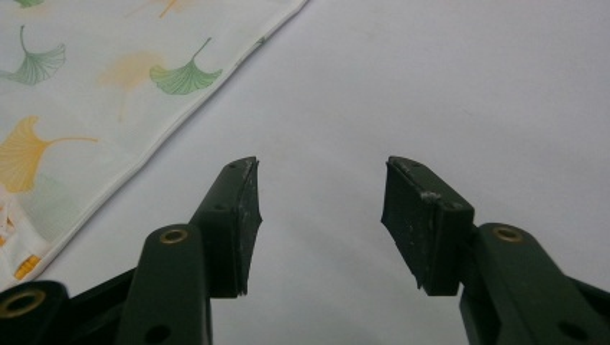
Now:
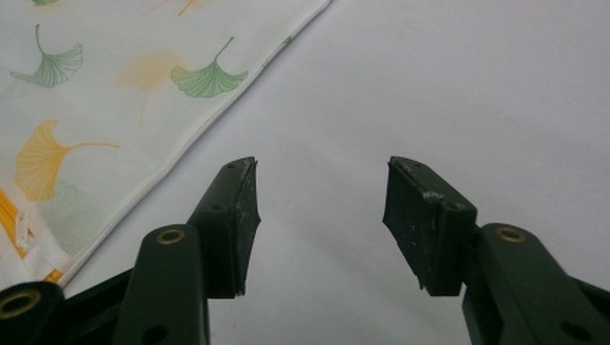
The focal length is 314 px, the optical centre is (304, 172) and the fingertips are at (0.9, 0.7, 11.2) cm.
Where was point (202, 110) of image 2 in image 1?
[178, 106]
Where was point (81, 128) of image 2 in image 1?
[61, 123]
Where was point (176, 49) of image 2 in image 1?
[155, 49]
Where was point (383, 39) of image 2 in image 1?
[354, 40]
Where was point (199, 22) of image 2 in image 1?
[177, 23]
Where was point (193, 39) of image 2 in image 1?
[171, 40]
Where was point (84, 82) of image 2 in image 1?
[66, 80]
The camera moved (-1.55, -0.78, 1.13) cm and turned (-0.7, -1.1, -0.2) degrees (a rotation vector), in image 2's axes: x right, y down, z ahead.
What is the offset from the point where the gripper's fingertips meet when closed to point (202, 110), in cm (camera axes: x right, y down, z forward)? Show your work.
Match in image 1: (178, 106)
Lens distortion: small
Corrected for the turn = (178, 106) rotated by (0.7, 1.1, 0.2) degrees = (185, 102)
Parallax in x = 185 - 202 = -17 px
Pixels from centre = 185 - 304 = -119 px
Depth = (focal length · move right - pixels from centre · move ahead) / parallax = (314 · (-1.55) - (-119) · 1.13) / (-17) = (-486.7 - (-134.47)) / (-17) = -352.23 / (-17) = 20.7 cm
Right of the camera = (x - centre x) · depth / focal length = (202 - 304) · 20.7 / 314 = -6.7 cm
Down from the camera = (y - centre y) · depth / focal length = (110 - 172) · 20.7 / 314 = -4.1 cm
From the fingertips = (right, down, depth) - fingertips = (-6.7, -4.1, 20.7) - (0.9, 0.7, 11.2) = (-7.6, -4.8, 9.5) cm
Between the fingers? no
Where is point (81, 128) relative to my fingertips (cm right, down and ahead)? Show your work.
Match in image 1: (61, 123)
Lens distortion: small
Corrected for the turn = (61, 123) rotated by (0.7, 1.1, 0.2) degrees = (70, 119)
Parallax in x = 70 - 81 = -11 px
Pixels from centre = 70 - 304 = -234 px
Depth = (focal length · move right - pixels from centre · move ahead) / parallax = (314 · (-1.55) - (-234) · 1.13) / (-11) = (-486.7 - (-264.42)) / (-11) = -222.28 / (-11) = 20.2 cm
Right of the camera ≈ -14.5 cm
Down from the camera ≈ -2.8 cm
From the fingertips = (right, down, depth) - fingertips = (-14.5, -2.8, 20.2) - (0.9, 0.7, 11.2) = (-15.4, -3.5, 9.0) cm
Between the fingers? no
